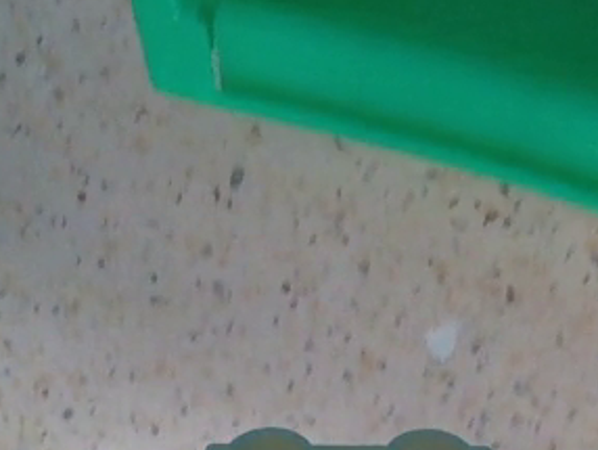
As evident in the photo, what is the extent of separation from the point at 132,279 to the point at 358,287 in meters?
0.058

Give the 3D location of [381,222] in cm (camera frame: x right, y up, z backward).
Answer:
(2.0, 0.0, -19.6)

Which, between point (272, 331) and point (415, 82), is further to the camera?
point (272, 331)

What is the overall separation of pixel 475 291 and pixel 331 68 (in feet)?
0.225

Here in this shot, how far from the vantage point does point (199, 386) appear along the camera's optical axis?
0.209 m

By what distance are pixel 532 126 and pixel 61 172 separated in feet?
0.398

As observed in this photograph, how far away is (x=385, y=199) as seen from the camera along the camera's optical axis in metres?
0.195

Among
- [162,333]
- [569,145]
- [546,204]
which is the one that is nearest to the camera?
[569,145]

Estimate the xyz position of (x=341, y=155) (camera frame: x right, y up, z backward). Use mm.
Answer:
(10, 16, -196)

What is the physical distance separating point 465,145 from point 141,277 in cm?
9.4

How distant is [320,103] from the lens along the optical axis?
0.162 m

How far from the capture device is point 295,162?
0.653 feet

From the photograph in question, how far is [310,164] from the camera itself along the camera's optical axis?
0.198m

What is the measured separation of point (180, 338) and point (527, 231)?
0.294 ft

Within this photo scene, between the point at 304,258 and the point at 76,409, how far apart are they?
2.90 inches

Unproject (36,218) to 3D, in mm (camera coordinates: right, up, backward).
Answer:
(-68, 2, -215)

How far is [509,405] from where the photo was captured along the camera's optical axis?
19.2 centimetres

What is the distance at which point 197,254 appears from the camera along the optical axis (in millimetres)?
206

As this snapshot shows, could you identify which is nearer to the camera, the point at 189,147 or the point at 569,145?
the point at 569,145

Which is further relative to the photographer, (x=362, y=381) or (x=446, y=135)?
(x=362, y=381)

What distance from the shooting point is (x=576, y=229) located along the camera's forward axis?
0.186 m

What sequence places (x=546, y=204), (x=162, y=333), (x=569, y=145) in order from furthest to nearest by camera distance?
(x=162, y=333) > (x=546, y=204) > (x=569, y=145)

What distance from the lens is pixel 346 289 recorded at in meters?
0.199
